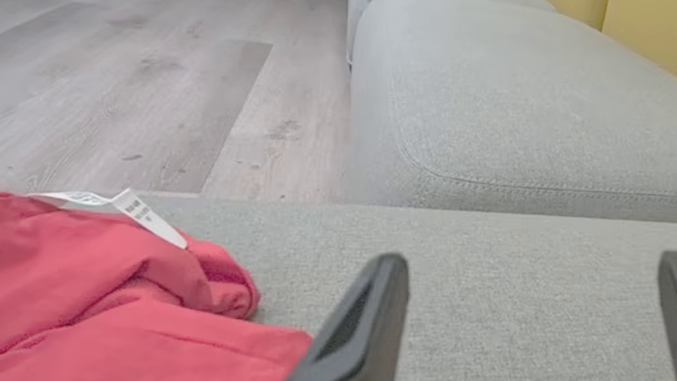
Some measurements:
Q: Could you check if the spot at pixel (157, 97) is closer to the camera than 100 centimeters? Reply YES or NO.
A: NO
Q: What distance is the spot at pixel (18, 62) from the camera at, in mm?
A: Roughly 1921 millimeters.
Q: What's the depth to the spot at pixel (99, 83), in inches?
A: 72.1 inches.
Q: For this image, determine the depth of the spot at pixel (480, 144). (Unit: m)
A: The spot at pixel (480, 144) sits about 0.622 meters away.
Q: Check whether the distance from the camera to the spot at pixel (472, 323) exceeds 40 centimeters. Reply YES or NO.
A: NO
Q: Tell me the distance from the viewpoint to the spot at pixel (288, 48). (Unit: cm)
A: It's 235.6 centimeters away.
